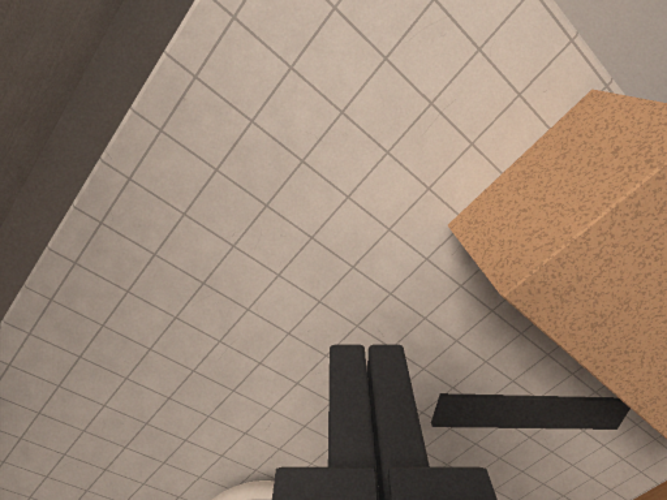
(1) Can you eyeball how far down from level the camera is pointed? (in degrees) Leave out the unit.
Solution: 62
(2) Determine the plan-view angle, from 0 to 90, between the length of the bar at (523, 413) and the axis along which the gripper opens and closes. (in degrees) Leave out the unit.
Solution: 6
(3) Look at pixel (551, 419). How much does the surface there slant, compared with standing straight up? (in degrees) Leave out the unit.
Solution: 90
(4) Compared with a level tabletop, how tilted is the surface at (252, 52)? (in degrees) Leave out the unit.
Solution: 0
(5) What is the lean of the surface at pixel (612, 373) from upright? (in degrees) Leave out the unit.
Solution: 90
